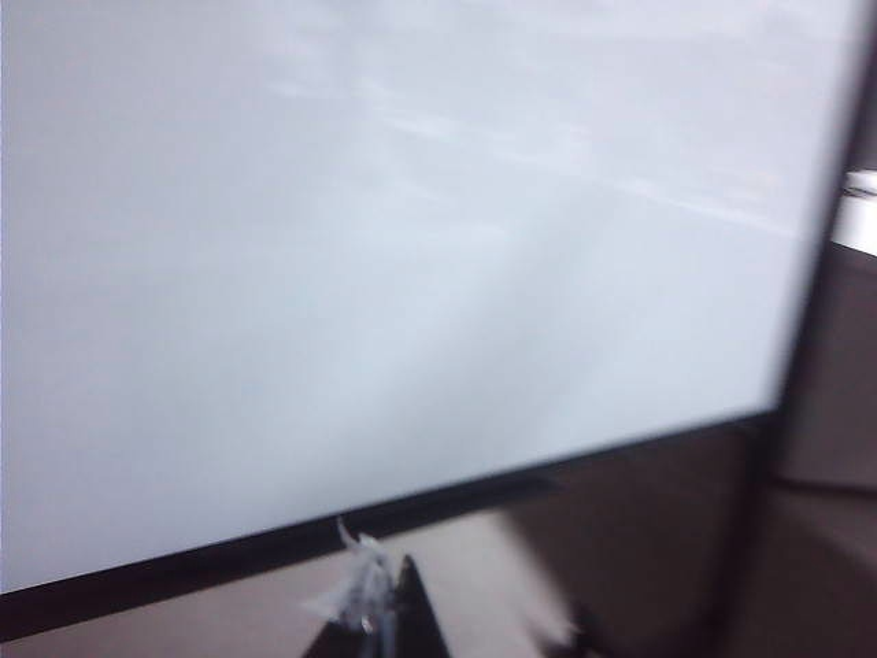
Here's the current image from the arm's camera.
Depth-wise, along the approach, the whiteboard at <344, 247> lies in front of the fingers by 323 mm.
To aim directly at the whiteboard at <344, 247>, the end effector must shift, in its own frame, down.
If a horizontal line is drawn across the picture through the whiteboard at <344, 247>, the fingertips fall below it.
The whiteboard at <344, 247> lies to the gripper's left.
